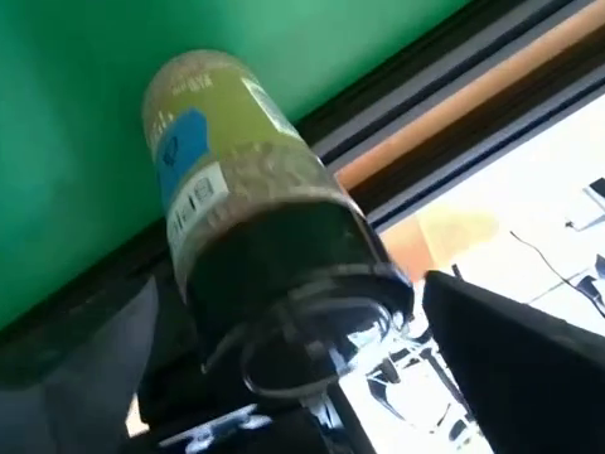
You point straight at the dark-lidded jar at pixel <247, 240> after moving 0 inches left and 1 inch up.
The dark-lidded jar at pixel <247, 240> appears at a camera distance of 3 inches.
